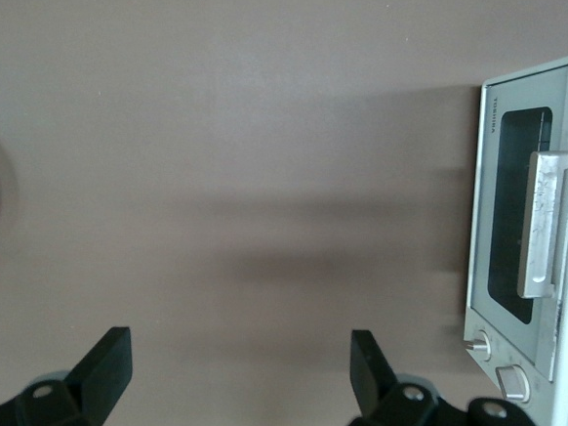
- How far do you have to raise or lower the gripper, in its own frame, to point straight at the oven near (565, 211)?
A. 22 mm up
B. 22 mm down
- A
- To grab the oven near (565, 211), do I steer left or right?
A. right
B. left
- A
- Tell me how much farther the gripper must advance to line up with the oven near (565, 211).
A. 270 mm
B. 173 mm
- B
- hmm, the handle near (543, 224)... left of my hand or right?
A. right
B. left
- A
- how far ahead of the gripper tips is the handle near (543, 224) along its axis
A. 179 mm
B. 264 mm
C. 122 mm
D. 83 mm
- A
